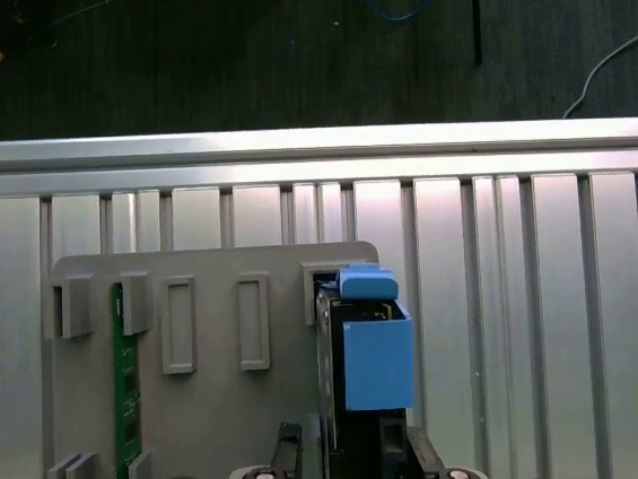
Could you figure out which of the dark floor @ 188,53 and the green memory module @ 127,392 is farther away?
the dark floor
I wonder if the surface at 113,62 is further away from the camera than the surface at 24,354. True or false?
true
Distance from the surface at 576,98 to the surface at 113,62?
118.0 cm
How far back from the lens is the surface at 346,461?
13.1 cm
